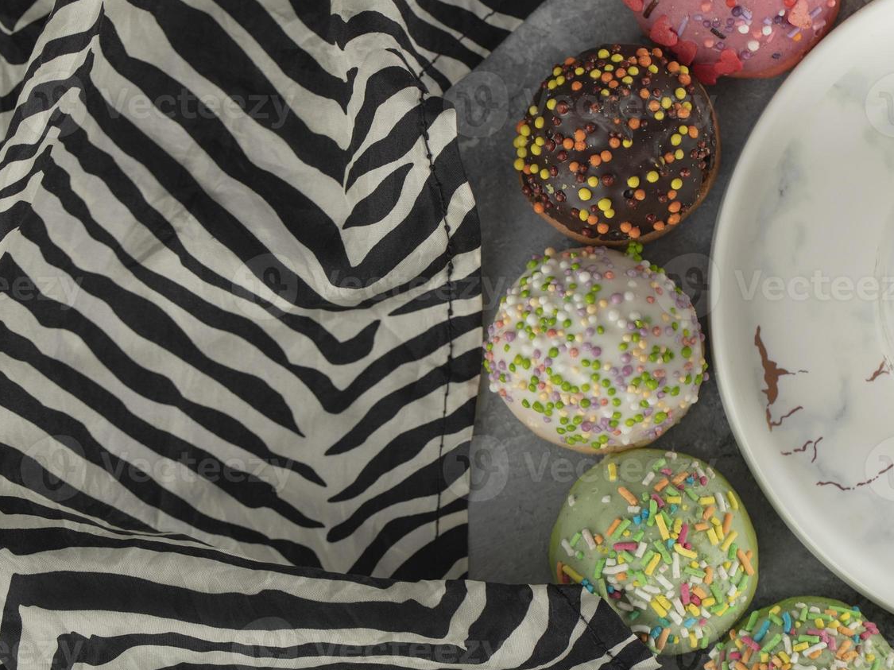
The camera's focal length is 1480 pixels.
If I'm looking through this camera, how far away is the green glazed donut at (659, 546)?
31.5 centimeters or so.
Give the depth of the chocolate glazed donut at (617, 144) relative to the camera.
About 31.3 centimeters.
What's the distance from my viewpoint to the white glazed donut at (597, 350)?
It's 31.4 centimeters away.
